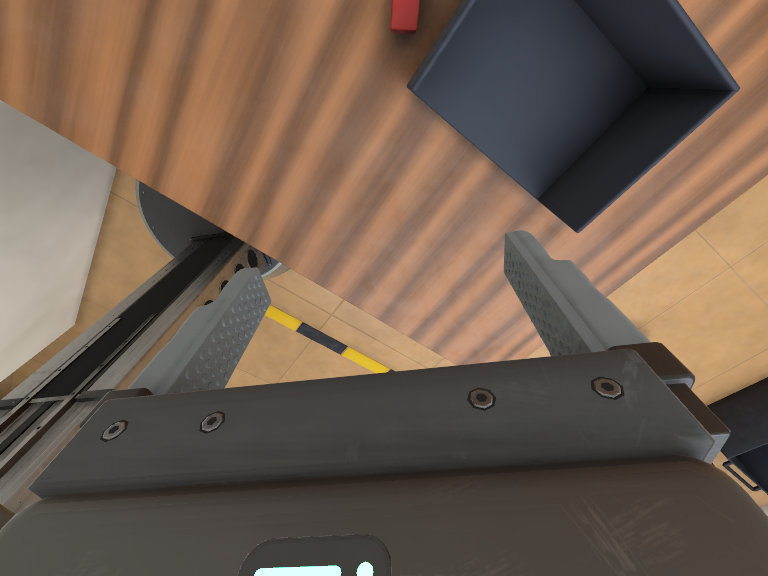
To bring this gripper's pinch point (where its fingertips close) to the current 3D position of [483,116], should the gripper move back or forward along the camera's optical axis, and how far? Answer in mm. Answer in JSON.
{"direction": "forward", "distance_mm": 160}

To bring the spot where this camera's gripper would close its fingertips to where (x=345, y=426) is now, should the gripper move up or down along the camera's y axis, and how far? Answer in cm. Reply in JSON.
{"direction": "down", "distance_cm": 3.3}

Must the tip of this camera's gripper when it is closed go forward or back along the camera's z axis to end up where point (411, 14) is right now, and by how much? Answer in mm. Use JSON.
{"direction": "forward", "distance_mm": 110}

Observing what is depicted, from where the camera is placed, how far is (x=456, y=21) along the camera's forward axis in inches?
8.10

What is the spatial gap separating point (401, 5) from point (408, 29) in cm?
1.6

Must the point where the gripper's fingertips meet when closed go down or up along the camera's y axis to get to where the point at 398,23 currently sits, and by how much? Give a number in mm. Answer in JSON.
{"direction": "up", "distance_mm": 204}

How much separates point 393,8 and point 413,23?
0.019 meters

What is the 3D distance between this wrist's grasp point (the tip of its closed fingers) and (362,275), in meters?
0.268

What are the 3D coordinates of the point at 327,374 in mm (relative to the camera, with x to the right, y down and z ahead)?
(-300, 459, 1755)

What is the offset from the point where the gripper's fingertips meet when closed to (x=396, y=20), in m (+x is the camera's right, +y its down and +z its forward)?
(0.012, -0.205, 0.112)

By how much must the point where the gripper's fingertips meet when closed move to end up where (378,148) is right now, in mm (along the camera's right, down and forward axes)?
(-4, -134, 186)

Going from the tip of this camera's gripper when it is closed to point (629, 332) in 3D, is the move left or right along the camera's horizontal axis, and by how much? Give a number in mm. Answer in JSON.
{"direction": "right", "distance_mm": 62}

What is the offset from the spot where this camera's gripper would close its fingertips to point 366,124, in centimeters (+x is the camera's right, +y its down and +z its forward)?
(-1.5, -15.3, 17.4)

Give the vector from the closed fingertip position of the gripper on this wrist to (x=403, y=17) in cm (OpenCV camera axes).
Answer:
(1.7, -20.7, 11.1)

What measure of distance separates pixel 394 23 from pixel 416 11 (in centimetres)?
1.9

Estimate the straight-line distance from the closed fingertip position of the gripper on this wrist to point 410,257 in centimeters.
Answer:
25.5

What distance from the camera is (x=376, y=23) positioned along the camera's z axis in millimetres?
285

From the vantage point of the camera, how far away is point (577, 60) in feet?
0.946

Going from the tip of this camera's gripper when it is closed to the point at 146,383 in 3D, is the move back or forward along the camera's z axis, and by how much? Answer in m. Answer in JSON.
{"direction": "back", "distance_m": 0.058}

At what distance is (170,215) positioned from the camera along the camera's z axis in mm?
1030
